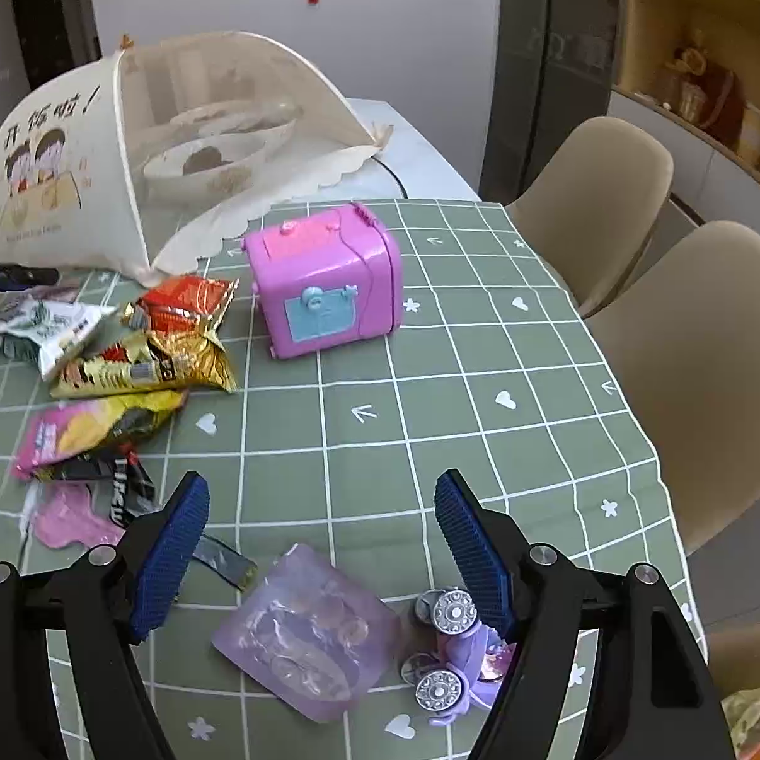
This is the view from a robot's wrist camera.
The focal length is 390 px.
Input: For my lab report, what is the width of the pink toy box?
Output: 8.9 centimetres
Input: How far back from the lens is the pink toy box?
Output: 22.4 centimetres
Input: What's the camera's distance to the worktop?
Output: 24.4 centimetres
